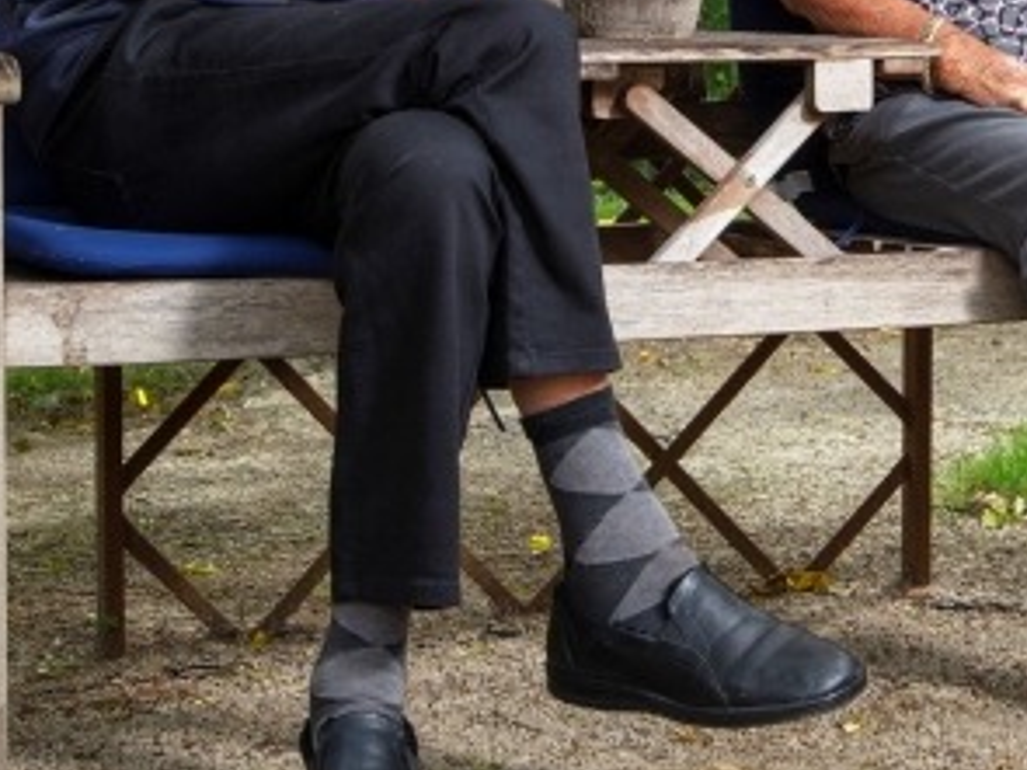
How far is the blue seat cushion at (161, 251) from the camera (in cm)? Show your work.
Edges: (3, 234), (330, 271)
Real size ~ 35.4 cm
Size in the image = sqrt((330 - 3)**2 + (271 - 234)**2) = 329 px
Focal length ~ 3310 px
Distance from the camera = focal length * real size / size in the image = 3310 * 35.4 / 329 = 356.2 cm
